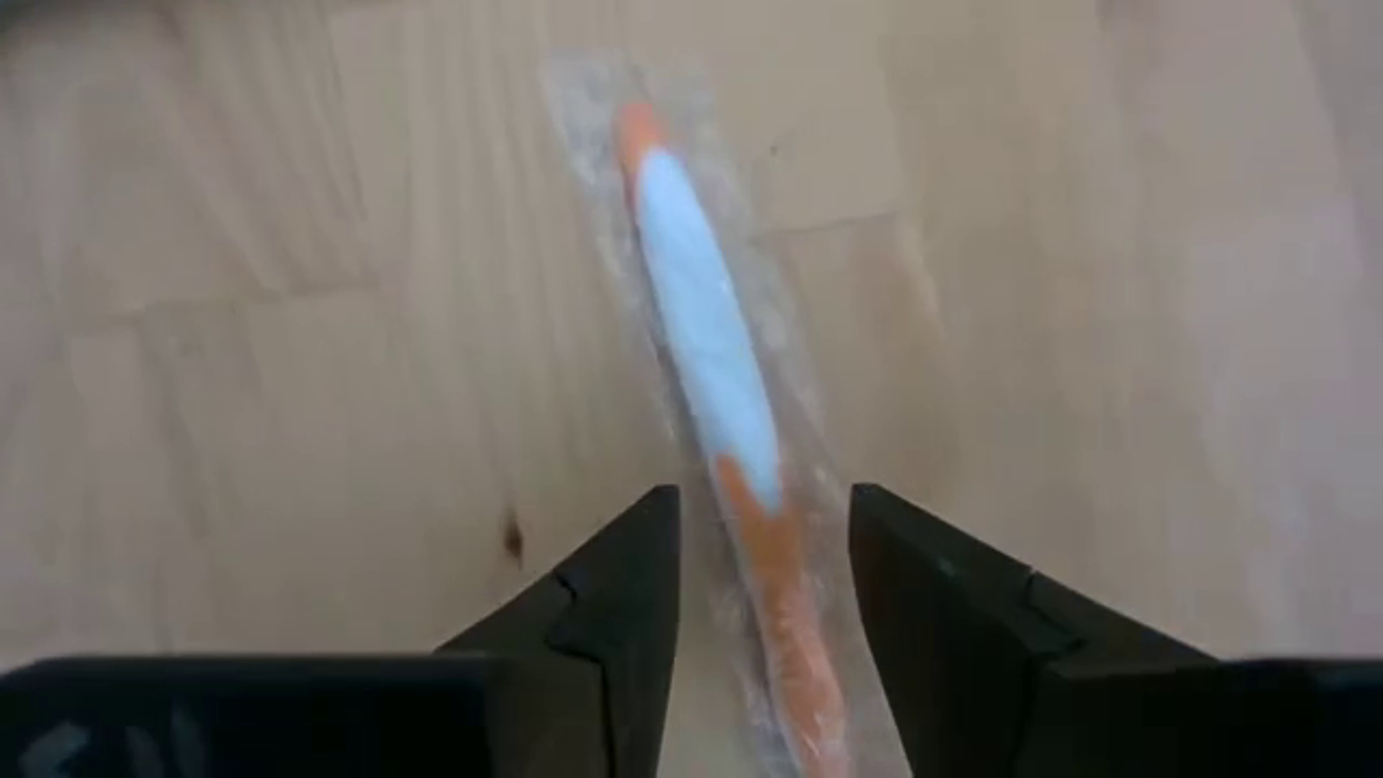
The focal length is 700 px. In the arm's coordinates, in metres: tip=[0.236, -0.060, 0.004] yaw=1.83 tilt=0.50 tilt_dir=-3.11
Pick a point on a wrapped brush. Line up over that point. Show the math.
Wrapped brush: pixel (703, 368)
Where the gripper would land: (753, 509)
Error right in the image ≈ -0.009 m
Error up in the image ≈ 0.024 m
Image right, in the arm's axes = (cos(yaw), sin(yaw)) = (cos(1.83), sin(1.83)) = (-0.256, 0.967)
Image up, in the arm's axes = (-sin(yaw), cos(yaw)) = (-0.967, -0.256)
Move = error right × image right + error up × image up = -0.009 × (-0.256, 0.967) + 0.024 × (-0.967, -0.256) = (-0.021, -0.015) m
New position = tip + move = (0.236, -0.060) + (-0.021, -0.015) = (0.215, -0.075) m
Length of the move = √((-0.021)² + (-0.015)²) = 0.026 m
Lined up already (within 0.02 m)? 0.026 ≥ 0.02, so no
